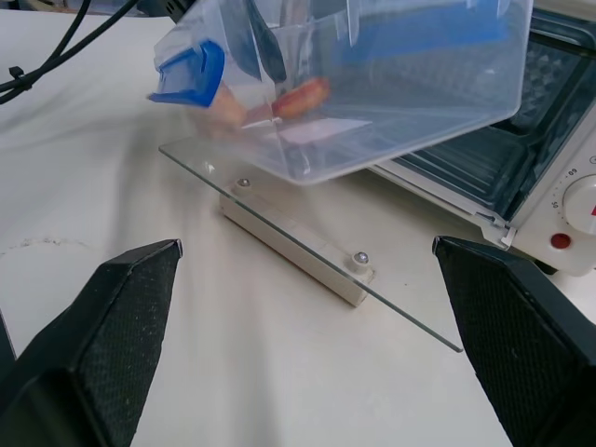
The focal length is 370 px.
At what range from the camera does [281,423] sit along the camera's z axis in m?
0.173

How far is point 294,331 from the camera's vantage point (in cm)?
21.6

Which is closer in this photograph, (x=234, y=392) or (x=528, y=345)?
(x=528, y=345)

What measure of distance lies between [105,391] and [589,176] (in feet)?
0.981

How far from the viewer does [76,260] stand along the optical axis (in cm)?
23.1

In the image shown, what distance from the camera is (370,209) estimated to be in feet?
1.041

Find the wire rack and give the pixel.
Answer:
(521, 113)

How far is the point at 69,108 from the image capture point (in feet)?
1.237

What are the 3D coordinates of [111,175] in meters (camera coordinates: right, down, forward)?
(-0.150, -0.039, 0.305)

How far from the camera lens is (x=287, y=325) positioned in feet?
0.715

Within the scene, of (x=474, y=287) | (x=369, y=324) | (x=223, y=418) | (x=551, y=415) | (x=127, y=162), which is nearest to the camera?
(x=551, y=415)

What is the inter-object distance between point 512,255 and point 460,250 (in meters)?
0.014

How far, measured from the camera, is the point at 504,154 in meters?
0.327

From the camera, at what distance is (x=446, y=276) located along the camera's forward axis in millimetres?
96

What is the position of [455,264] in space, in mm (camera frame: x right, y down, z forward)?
(41, 10, 91)

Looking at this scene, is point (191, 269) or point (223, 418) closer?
point (223, 418)

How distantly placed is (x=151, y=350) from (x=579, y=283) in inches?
13.06

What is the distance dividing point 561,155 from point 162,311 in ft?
0.940
